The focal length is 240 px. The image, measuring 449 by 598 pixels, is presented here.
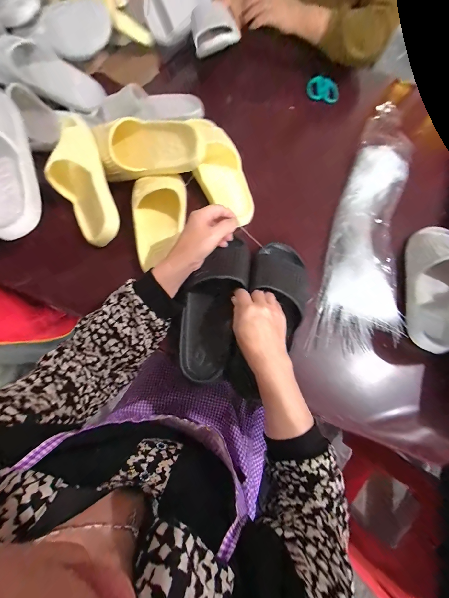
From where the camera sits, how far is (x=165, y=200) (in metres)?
0.45

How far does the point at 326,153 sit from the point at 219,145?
0.68 m

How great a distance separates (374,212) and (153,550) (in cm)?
63.4

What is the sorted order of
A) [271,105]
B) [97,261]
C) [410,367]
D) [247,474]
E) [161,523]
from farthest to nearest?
1. [271,105]
2. [97,261]
3. [247,474]
4. [410,367]
5. [161,523]

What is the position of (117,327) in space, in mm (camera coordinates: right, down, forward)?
(-155, 41, 347)

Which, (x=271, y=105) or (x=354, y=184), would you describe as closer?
(x=354, y=184)

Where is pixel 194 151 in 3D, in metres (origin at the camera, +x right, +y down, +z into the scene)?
(-0.056, -0.271, 0.444)

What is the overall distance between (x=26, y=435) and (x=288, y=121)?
3.654 feet

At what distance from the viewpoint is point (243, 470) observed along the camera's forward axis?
0.50m

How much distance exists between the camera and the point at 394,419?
0.40m

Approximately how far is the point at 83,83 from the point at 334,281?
0.79 m

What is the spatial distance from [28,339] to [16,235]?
26.0cm

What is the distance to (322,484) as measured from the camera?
30.0 centimetres

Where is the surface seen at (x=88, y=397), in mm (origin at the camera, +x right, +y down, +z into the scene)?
(-186, 135, 330)

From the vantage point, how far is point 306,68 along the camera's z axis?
0.75m

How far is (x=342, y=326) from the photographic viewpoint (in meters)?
0.43

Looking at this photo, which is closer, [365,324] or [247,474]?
[365,324]

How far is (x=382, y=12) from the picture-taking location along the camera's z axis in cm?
59.9

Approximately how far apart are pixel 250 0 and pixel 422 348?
2.966ft

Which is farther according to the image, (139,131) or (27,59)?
(27,59)

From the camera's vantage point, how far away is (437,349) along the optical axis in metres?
0.42

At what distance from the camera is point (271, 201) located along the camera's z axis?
1.10 m

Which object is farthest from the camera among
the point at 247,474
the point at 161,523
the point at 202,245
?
the point at 247,474
